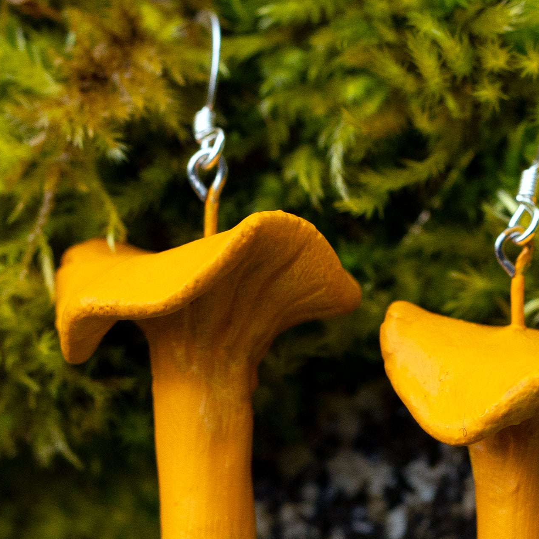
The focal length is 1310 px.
From where the picture was taken, the mushroom cap at (191,269) is about 10 centimetres away.
From the viewpoint of this photo, the earring hook coil at (530,188) is 12 centimetres away.
The mushroom stem at (202,492) and the mushroom cap at (191,269) sit about 2 centimetres from each other.
Along the camera's viewing axis, the yellow mushroom earring at (515,466) is 11 centimetres out.
The distance from the camera to the mushroom stem at (202,492) is 11 centimetres.
The distance from the camera to the surface at (483,142) is 13 centimetres.
